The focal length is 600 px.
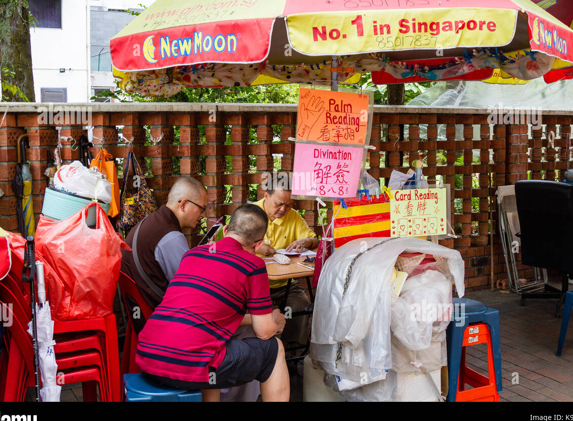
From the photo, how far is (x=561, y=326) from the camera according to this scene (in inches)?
209

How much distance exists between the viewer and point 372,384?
11.1 feet

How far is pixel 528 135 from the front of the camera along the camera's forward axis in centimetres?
718

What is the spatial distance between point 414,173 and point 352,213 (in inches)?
28.1

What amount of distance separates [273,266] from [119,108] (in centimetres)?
174

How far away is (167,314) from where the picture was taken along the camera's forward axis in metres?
3.05

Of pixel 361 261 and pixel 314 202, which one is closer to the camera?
pixel 361 261

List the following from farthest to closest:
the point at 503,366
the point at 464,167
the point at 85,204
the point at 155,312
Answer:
the point at 464,167
the point at 503,366
the point at 85,204
the point at 155,312

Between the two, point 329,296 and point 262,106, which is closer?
point 329,296

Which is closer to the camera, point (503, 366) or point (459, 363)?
point (459, 363)

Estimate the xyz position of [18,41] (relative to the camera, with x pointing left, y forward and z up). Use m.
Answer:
(2.90, 6.44, 1.82)

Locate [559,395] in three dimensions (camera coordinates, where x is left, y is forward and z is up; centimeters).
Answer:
(-190, 415, -128)

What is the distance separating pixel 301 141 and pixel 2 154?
2154 mm

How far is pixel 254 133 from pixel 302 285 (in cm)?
156

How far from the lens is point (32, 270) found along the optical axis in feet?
9.58

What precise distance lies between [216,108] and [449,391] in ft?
9.22

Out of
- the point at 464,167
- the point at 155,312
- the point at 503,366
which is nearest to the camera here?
the point at 155,312

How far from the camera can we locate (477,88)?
359 inches

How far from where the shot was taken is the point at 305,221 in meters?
5.02

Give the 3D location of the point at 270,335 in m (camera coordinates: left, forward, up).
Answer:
(0.09, 3.22, -0.68)

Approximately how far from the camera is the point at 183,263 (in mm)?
3198
